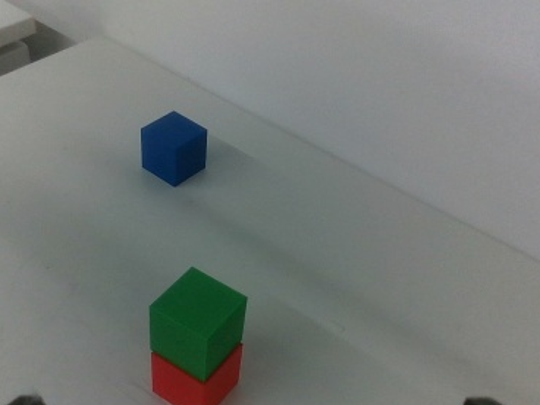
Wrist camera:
the blue cube at (173, 138) is the destination; in depth from the camera, the green cube at (197, 313) goes farther
Considering only the image's vertical axis, the way the green cube at (197, 313) lies from the small matte red cube at (197, 396) is up.
The blue cube at (173, 138) is the target; the vertical direction the small matte red cube at (197, 396) needs to travel in the image is up.
